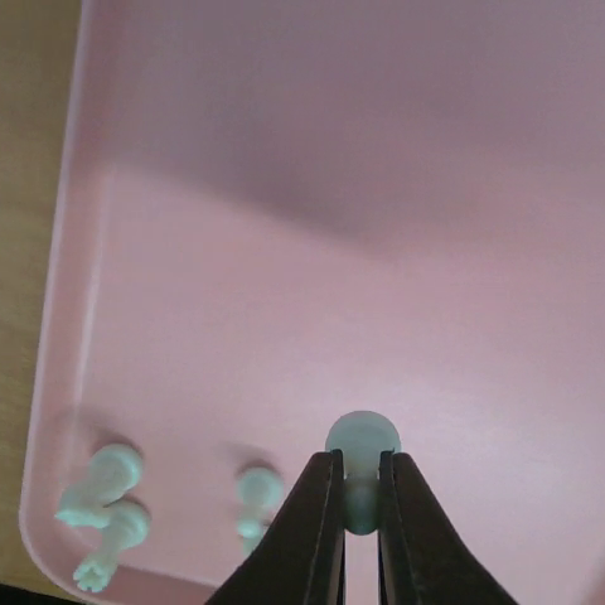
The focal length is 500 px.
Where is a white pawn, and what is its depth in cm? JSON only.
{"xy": [116, 465], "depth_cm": 16.8}
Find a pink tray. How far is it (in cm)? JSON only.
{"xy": [472, 221], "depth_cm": 15.1}
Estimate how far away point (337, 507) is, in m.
0.074
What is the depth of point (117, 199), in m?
0.148
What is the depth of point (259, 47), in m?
0.136
